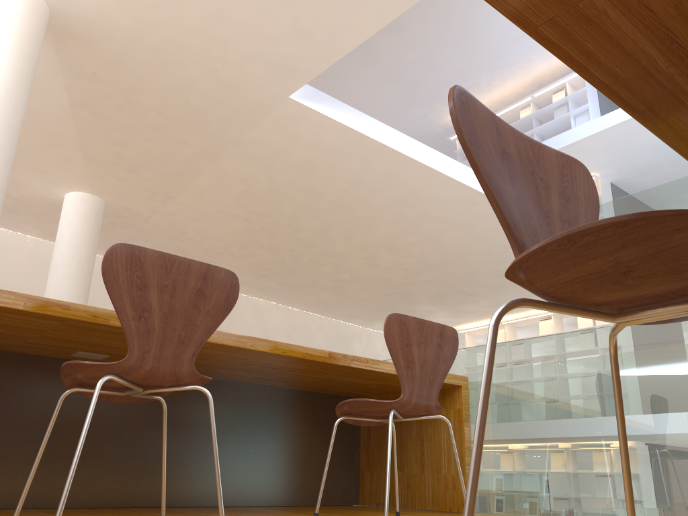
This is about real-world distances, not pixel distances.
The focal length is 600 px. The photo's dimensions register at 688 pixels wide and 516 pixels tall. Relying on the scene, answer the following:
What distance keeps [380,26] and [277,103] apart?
1209 mm

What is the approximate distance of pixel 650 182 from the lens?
969cm

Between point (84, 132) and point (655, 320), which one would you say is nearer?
point (655, 320)

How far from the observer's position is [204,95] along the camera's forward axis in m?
4.98

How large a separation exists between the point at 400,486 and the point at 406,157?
3.48 m

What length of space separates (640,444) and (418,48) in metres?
8.83

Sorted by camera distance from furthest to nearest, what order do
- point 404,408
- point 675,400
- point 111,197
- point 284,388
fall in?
point 111,197 > point 284,388 > point 675,400 > point 404,408

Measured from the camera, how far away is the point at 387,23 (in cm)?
429

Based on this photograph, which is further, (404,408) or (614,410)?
(614,410)

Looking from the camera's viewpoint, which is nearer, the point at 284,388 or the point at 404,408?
the point at 404,408

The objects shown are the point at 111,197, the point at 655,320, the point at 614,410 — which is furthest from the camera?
the point at 111,197

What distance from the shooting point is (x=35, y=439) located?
2.26 meters

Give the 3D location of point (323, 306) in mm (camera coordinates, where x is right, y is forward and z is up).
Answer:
(-345, 10023, -819)

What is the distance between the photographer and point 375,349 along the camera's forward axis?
36.5 feet

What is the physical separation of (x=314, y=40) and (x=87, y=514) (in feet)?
11.6

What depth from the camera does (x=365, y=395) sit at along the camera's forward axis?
3.23 m

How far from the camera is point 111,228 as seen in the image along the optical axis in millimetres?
7396

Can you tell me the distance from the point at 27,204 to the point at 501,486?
6.26 metres

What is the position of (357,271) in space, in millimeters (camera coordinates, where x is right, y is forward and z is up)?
(197, 8527, -187)

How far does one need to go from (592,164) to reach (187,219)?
20.2 ft

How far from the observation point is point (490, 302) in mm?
9271

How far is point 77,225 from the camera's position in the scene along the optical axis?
6401 mm

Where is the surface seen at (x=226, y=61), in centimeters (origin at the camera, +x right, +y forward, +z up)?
(-91, 461, 152)
